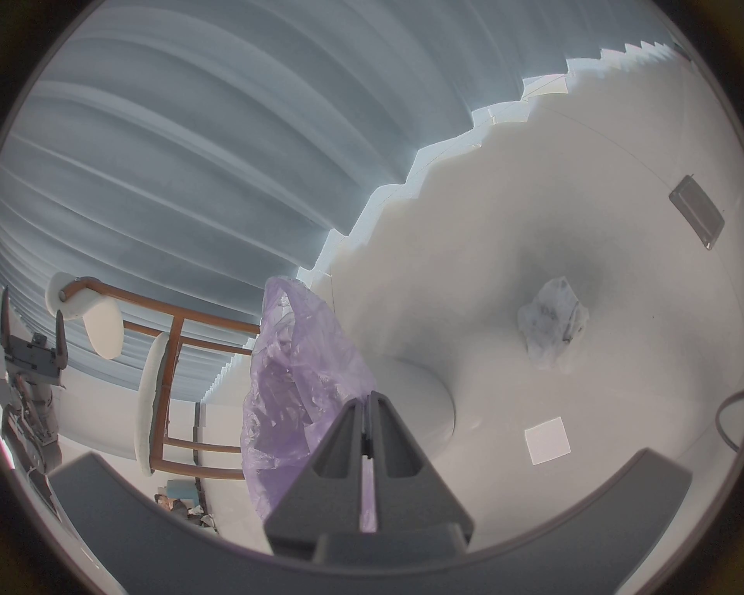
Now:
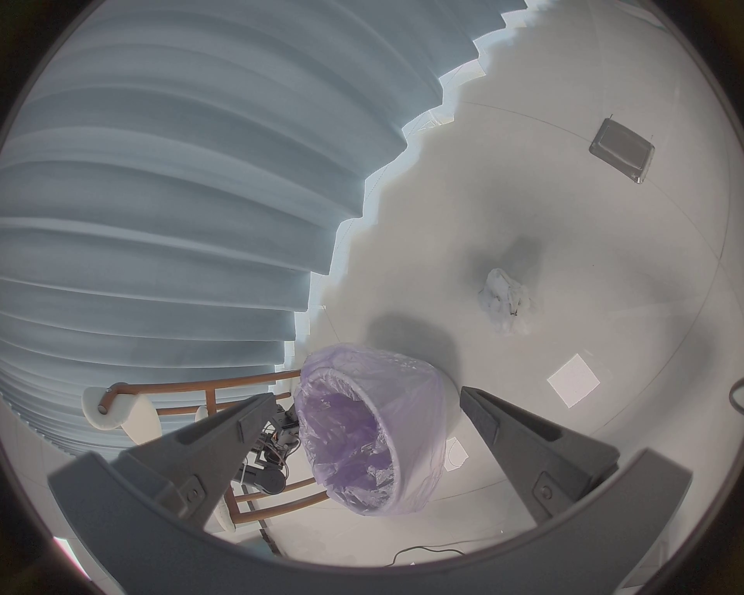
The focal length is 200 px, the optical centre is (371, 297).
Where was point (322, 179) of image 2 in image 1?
[377, 130]
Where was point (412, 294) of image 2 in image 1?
[437, 285]
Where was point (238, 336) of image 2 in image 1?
[231, 273]
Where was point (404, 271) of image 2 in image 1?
[435, 256]
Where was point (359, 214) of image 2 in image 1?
[402, 182]
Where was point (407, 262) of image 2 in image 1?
[442, 246]
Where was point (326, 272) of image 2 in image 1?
[345, 233]
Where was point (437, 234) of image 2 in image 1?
[488, 225]
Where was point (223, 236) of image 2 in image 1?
[248, 154]
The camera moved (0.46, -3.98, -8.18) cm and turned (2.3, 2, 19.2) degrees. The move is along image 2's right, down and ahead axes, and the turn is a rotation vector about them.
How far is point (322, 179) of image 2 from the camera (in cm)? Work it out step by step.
In image 1: (377, 130)
Lens distortion: too large to triangulate
Estimated depth ≈ 47.0 cm
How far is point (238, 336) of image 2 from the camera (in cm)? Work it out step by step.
In image 1: (231, 273)
Lens distortion: too large to triangulate
Estimated depth ≈ 65.5 cm
